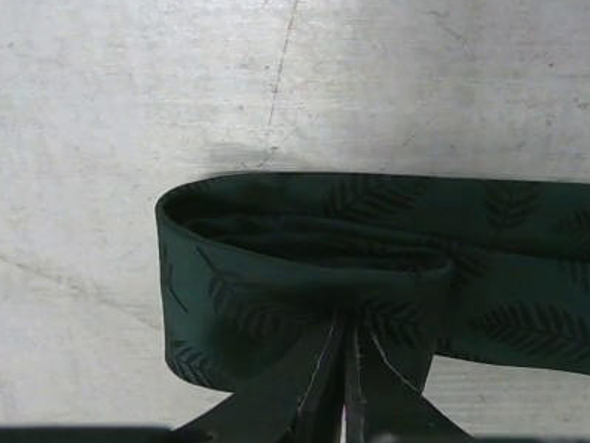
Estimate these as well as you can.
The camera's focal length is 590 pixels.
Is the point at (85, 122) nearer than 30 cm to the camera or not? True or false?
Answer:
true
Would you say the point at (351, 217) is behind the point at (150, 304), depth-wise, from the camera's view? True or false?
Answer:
false
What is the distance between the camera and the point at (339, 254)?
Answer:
Estimated at 15.6 cm.
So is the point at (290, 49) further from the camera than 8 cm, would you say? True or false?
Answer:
true
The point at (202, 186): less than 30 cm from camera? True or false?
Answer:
true
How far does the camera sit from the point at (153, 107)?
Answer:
Somewhere near 16.2 cm.
